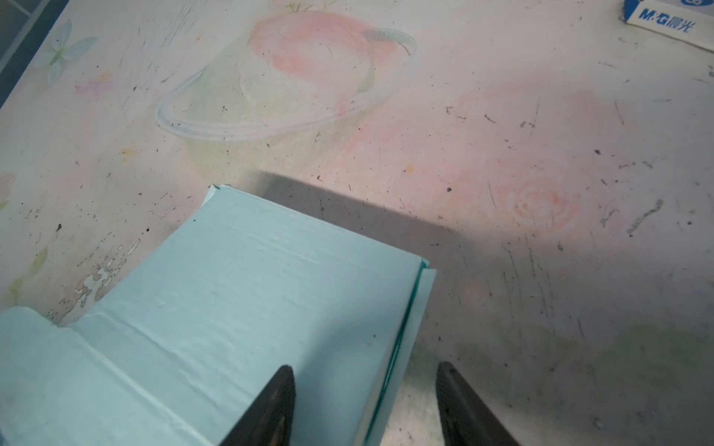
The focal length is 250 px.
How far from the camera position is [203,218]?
160 millimetres

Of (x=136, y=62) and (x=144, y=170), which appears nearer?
(x=144, y=170)

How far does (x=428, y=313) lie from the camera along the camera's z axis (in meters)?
0.16

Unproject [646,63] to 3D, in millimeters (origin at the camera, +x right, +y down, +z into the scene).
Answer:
(196, -111, 174)

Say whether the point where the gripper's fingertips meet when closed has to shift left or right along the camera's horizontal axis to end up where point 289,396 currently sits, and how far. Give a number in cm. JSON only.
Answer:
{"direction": "left", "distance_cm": 2.4}

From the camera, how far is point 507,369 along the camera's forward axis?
14.6 cm

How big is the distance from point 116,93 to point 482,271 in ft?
1.44

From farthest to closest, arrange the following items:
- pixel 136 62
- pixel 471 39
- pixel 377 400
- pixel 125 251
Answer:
pixel 136 62 → pixel 125 251 → pixel 471 39 → pixel 377 400

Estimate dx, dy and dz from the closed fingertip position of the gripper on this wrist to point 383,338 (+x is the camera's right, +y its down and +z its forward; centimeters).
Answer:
(1.0, -0.7, 1.6)

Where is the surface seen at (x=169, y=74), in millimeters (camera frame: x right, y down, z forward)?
(-223, -171, 289)

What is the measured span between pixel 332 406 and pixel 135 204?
0.28 meters

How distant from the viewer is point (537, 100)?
0.18 m

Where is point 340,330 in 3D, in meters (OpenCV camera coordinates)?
(-0.010, 0.041, 0.113)

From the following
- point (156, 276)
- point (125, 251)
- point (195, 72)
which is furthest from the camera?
point (195, 72)

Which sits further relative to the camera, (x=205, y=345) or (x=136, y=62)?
(x=136, y=62)

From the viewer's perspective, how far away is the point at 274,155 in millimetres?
225

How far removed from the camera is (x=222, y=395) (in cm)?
10.4

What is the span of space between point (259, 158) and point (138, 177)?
0.14m

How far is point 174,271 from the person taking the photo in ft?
0.46

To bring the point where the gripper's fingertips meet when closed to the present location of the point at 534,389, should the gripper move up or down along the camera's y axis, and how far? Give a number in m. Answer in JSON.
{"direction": "down", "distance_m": 0.031}

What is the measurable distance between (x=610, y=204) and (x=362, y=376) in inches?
7.04

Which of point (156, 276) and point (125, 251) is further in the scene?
point (125, 251)

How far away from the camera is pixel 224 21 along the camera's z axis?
292mm

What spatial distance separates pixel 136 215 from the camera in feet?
0.80

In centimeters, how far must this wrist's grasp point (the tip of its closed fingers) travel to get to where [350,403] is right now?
1.2

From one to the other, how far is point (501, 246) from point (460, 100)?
11.2 cm

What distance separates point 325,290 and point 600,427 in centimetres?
15.9
